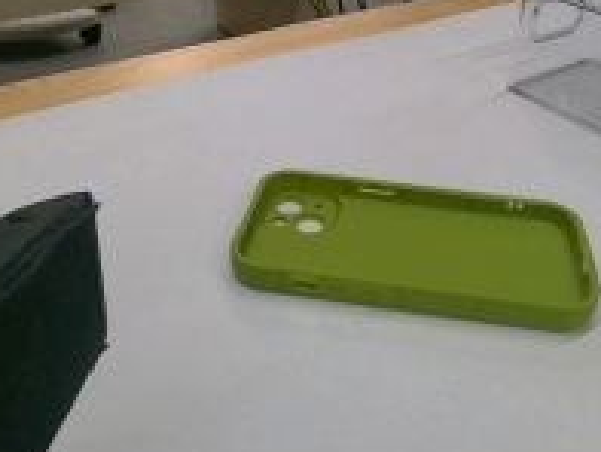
The distance from the camera to point (254, 242) is 30 cm.
The estimated distance from point (379, 392) to point (254, 242) is 10 cm.
The depth of point (471, 383) is 24 cm.
Relative to the camera, point (379, 392) sits at a depth of 24 cm.
Point (28, 93) has a depth from the camera of 47 cm.
From point (471, 383) to point (318, 386) it is 5 cm.
Measured from the camera, point (318, 386) is 24 cm away.
In this image, the depth of point (474, 368) is roughly 25 cm.
